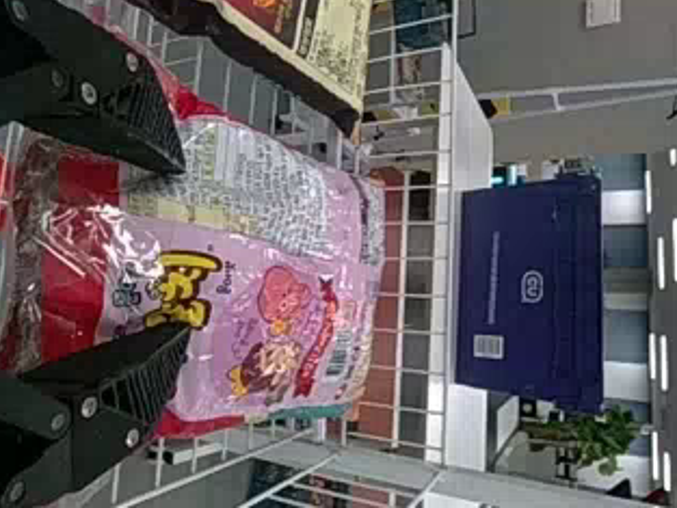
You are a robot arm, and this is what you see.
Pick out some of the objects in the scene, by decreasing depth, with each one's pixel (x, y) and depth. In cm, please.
green potted plant: [602, 439]; 755.7 cm
dark blue box: [531, 295]; 109.9 cm

